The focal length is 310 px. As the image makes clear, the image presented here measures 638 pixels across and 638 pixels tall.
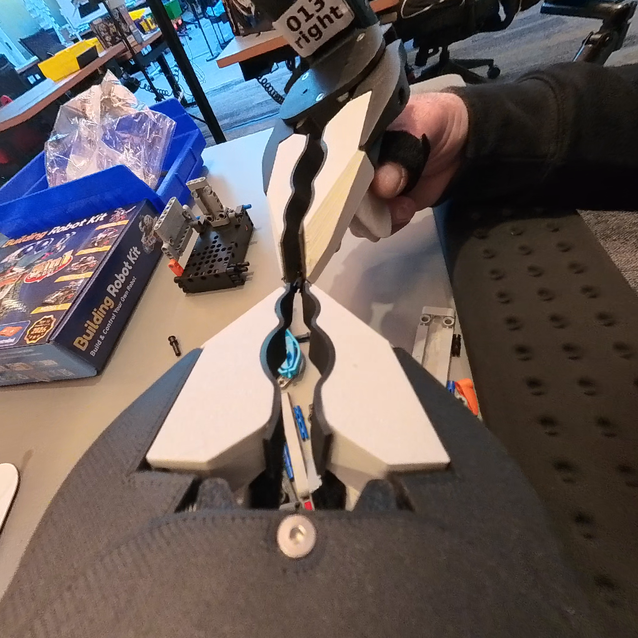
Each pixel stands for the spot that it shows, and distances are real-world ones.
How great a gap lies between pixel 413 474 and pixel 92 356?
1.094 feet

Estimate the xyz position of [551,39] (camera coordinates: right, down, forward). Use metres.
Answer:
(1.417, -1.718, 2.023)

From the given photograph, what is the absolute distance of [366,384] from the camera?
0.272ft

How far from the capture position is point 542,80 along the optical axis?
8.78 inches

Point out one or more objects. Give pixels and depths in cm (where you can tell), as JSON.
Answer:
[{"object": "pin", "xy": [295, 285]}, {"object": "printed kit box", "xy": [41, 295], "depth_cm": 30.7}]

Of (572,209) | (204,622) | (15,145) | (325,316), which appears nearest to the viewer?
(204,622)

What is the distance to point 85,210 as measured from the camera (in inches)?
16.05

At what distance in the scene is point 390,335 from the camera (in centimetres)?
24.8

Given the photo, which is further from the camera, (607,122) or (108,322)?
(108,322)

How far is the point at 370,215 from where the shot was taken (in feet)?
0.568

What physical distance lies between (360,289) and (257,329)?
0.634 ft

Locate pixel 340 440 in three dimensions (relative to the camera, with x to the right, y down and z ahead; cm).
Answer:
(0.4, 2.7, 6.9)

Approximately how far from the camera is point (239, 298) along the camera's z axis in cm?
31.8

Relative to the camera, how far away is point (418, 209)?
239mm

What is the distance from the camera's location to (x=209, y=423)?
0.230 feet

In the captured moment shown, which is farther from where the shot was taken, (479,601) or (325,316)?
(325,316)

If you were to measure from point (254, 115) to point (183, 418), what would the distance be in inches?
127.45

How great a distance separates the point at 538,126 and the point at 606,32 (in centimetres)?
25.9
